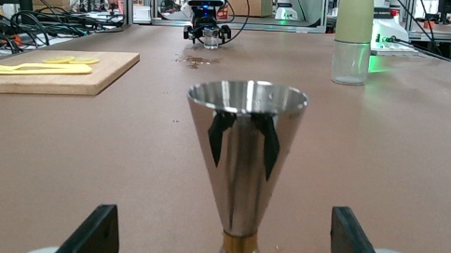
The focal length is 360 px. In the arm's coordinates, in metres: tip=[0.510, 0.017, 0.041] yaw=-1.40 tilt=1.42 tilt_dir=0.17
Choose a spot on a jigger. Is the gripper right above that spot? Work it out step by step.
Jigger: pixel (246, 157)
Going straight down, the gripper lands at: (225, 249)
Gap right in the picture ~ 0.008 m
Gap up in the picture ~ -0.024 m (as if seen from straight overhead; perspective puts the point's pixel above the landing spot)
Picture right, in the arm's axes = (cos(yaw), sin(yaw)) = (cos(-1.40), sin(-1.40)) = (0.170, -0.985)
Picture up, in the arm's axes = (-sin(yaw), cos(yaw)) = (0.985, 0.170)
Move = gap right * picture right + gap up * picture up = 0.008 * (0.170, -0.985) + (-0.024) * (0.985, 0.170) = (-0.022, -0.012) m
Goal = tip + move = (0.510, 0.017) + (-0.022, -0.012) = (0.488, 0.005) m
Length of the move = sqrt((-0.022)**2 + (-0.012)**2) = 0.025 m
Lined up (within 0.02 m)? 0.025 >= 0.02, so no
